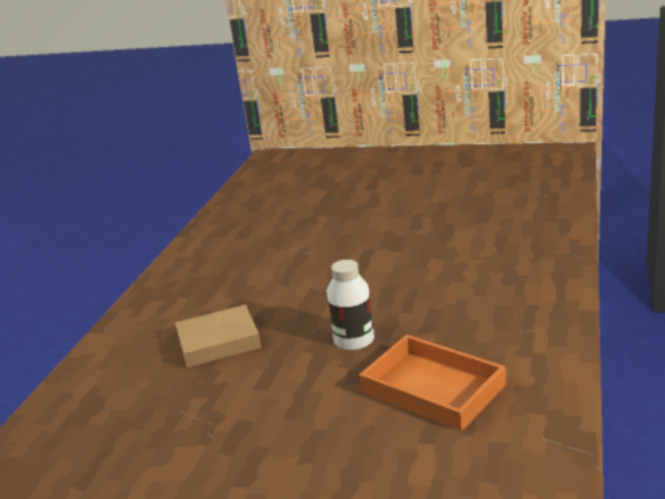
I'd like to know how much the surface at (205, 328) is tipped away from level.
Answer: ~0°.
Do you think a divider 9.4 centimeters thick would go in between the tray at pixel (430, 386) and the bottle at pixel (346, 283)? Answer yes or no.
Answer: No.
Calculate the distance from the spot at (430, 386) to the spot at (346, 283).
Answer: ~15.1 centimeters.
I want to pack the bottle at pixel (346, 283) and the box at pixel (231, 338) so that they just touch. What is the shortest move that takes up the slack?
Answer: ~8.8 centimeters.
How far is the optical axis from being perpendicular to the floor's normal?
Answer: ~27°.
